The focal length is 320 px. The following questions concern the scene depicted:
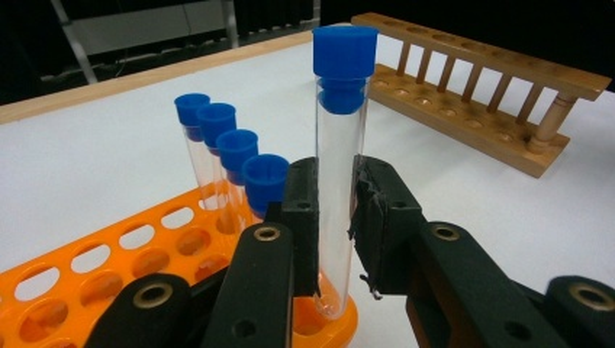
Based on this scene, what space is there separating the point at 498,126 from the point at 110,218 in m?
0.364

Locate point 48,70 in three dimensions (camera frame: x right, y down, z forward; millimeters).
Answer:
(-1432, -579, 1728)

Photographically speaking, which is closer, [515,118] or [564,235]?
[564,235]

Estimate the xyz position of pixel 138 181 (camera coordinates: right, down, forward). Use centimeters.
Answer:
(-14.5, 0.6, 26.9)

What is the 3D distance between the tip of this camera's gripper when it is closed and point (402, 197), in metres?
0.037

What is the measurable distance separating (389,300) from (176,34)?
180.5 centimetres

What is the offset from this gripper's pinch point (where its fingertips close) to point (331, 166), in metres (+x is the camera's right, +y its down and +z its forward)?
(-0.003, -0.010, -0.033)

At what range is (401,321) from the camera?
0.184 meters

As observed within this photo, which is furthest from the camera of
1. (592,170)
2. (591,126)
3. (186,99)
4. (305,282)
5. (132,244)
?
(591,126)

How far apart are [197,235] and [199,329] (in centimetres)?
11.5

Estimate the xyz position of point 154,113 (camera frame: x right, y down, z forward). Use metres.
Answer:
(-0.172, -0.069, 0.352)

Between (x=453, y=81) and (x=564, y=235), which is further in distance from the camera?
(x=453, y=81)

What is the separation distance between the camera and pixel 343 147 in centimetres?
7.8

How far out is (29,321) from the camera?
13.6cm

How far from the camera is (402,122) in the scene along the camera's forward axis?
0.349 meters

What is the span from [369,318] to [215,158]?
0.418 feet

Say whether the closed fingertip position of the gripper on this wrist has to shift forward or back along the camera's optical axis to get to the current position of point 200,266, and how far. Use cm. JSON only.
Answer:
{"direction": "forward", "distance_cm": 4.2}

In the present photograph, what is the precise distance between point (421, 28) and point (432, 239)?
1.053 feet

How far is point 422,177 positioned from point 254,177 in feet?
0.731

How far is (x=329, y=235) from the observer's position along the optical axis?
8.9cm

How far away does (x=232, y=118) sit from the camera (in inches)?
5.30

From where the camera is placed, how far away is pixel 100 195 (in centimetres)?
25.6

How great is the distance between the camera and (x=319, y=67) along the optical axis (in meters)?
0.070

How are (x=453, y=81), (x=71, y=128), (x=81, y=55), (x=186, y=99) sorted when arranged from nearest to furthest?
(x=186, y=99) → (x=71, y=128) → (x=453, y=81) → (x=81, y=55)

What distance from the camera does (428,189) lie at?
0.887 ft

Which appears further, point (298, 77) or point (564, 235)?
point (298, 77)

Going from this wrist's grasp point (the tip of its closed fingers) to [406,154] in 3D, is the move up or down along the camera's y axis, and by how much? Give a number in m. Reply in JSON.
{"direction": "up", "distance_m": 0.027}
